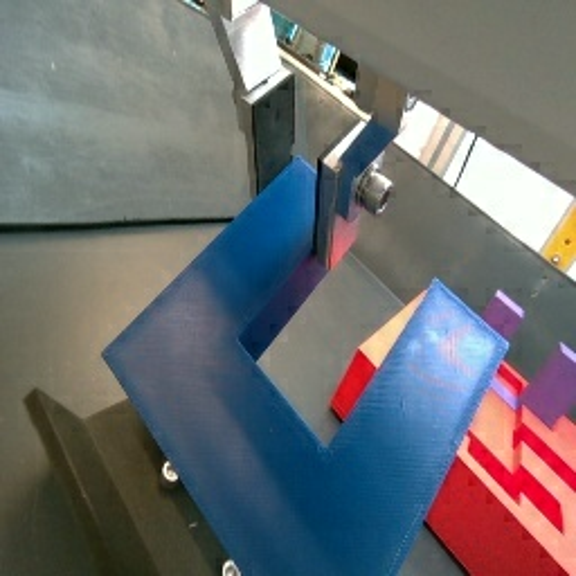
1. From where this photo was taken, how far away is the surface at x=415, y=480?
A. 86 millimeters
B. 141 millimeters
B
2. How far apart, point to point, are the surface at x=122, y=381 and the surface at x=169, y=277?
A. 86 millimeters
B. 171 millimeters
B
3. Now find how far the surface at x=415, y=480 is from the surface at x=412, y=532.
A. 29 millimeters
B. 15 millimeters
B
